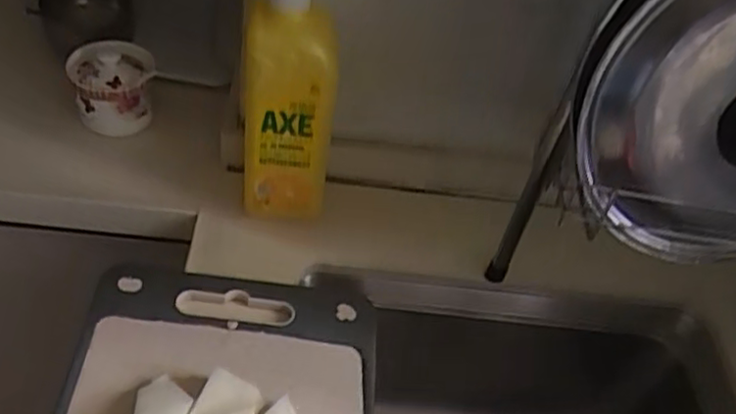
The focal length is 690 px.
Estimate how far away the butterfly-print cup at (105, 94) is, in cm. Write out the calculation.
Edge pixels: (111, 40), (111, 137)
True size ≈ 11.3 cm
Apparent size = 137 − 40 = 97 px
Distance from the camera = focal length × true size ÷ apparent size = 690 × 11.3 ÷ 97 = 80.4 cm
